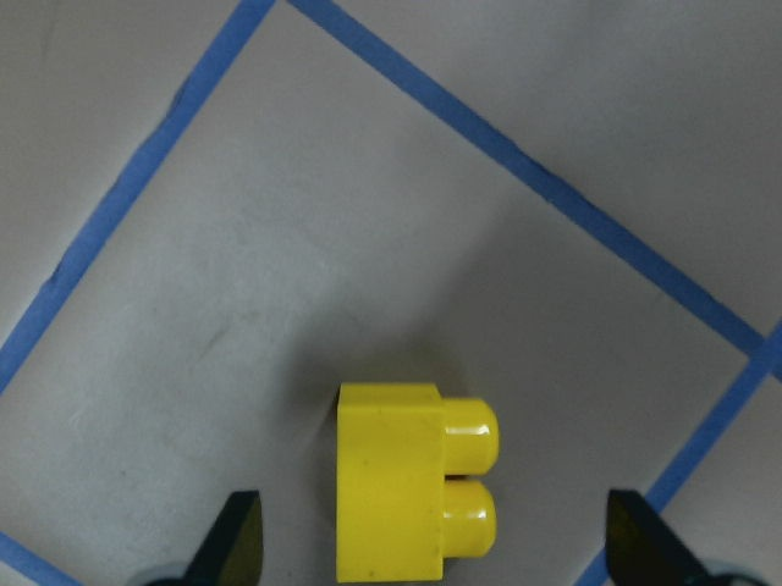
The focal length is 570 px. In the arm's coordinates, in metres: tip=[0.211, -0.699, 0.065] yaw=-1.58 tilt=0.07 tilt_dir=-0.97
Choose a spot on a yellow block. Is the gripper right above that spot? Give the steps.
Yellow block: pixel (406, 436)
Spot straight below the gripper: (427, 460)
Gap right in the image ≈ -0.007 m
Gap up in the image ≈ 0.008 m
Image right, in the arm's axes = (cos(yaw), sin(yaw)) = (cos(-1.58), sin(-1.58)) = (-0.009, -1.000)
Image up, in the arm's axes = (-sin(yaw), cos(yaw)) = (1.000, -0.009)
Move = gap right × image right + gap up × image up = -0.007 × (-0.009, -1.000) + 0.008 × (1.000, -0.009) = (0.008, 0.007) m
New position = tip + move = (0.211, -0.699) + (0.008, 0.007) = (0.219, -0.692) m
Distance to move = √(0.008² + 0.007²) = 0.011 m
Lined up (within 0.02 m)? 0.011 < 0.02, so yes
